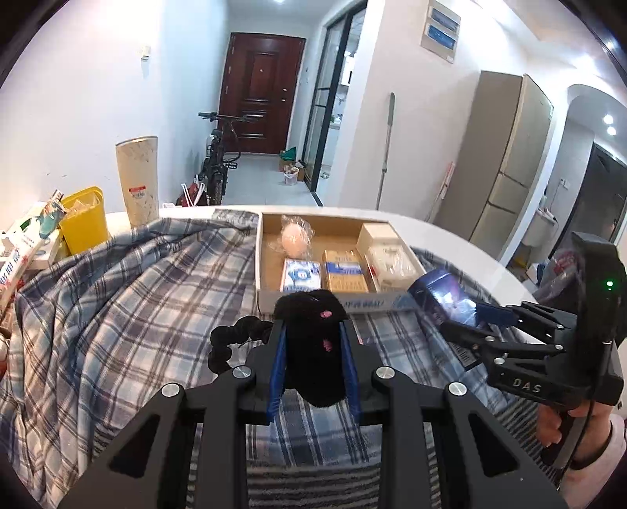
[request] The pale wrapped package at (390, 257) further away than the plaid cloth at (137, 298)? Write 1 for yes and 0 for no.
[reply] 1
[request] Work out how far the blue-white pack at (301, 274) is from the camera's viewpoint.
[reply] 12.0 in.
[request] Looking at this photo, would you say the black plush toy at (314, 349) is nearer to the camera than the tan pack at (347, 272)? Write 1 for yes and 0 for no.
[reply] 1
[request] Is the point at (400, 195) further back in the scene than the paper roll at (137, 176)? Write 1 for yes and 0 for no.
[reply] 1
[request] Distance from the tan pack at (347, 272) to the black plush toy at (314, 349)?
[reply] 8.7 in.
